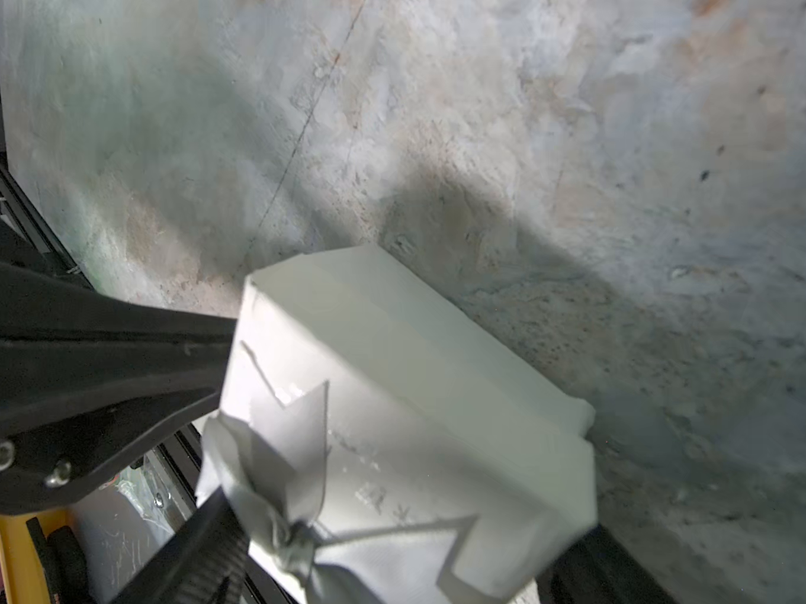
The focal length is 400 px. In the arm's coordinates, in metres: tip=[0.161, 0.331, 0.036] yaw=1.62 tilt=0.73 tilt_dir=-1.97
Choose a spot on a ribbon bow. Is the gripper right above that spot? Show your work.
Ribbon bow: pixel (292, 532)
Spot straight below the gripper: (381, 502)
Gap right in the picture ≈ -0.008 m
Gap up in the picture ≈ 0.001 m
Picture right, in the arm's axes = (cos(yaw), sin(yaw)) = (cos(1.62), sin(1.62)) = (-0.049, 0.999)
Picture up, in the arm's axes = (-sin(yaw), cos(yaw)) = (-0.999, -0.049)
Move = gap right · picture right + gap up · picture up = -0.008 · (-0.049, 0.999) + 0.001 · (-0.999, -0.049) = (-0.001, -0.008) m
Goal = tip + move = (0.161, 0.331) + (-0.001, -0.008) = (0.160, 0.323) m
Length of the move = √((-0.001)² + (-0.008)²) = 0.008 m
Lined up (within 0.02 m)? 0.008 < 0.02, so yes
